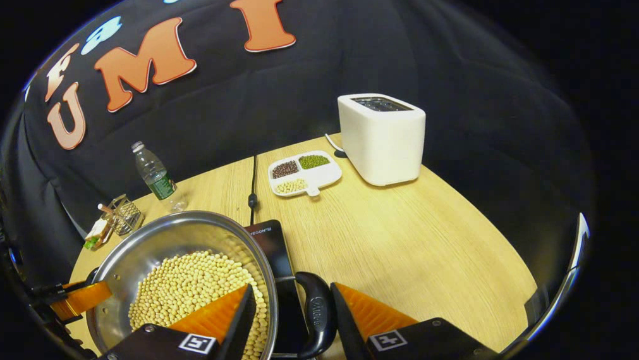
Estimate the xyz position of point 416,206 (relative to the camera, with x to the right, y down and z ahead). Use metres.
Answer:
(0.165, 0.045, 0.310)

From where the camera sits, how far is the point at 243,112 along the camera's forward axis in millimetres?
561

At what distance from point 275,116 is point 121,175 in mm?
642

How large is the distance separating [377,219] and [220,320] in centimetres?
27.0

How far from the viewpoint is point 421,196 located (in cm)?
32.7

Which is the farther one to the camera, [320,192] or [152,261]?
[320,192]

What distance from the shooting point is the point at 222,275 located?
18.6 centimetres

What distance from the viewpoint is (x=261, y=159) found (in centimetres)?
56.4

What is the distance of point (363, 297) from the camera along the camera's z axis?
0.11 metres

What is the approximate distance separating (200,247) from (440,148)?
852 mm

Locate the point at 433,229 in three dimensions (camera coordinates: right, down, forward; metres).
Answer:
(0.177, 0.078, 0.264)

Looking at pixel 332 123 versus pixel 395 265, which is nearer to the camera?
pixel 395 265

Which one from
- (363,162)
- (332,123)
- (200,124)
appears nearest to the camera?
(363,162)

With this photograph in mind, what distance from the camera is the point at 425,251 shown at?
0.776ft

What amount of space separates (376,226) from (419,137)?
17.6 centimetres

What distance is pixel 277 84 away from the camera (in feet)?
1.79

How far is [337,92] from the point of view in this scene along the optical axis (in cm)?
61.8

